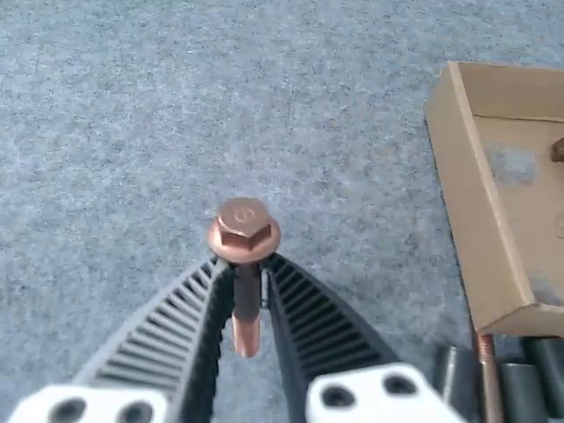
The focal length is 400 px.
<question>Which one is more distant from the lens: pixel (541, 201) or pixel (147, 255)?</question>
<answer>pixel (541, 201)</answer>
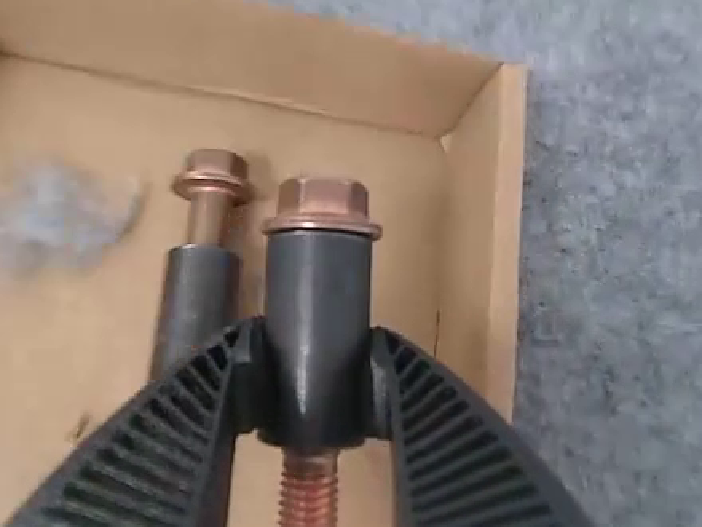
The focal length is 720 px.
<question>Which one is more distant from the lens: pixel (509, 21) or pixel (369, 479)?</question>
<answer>pixel (509, 21)</answer>
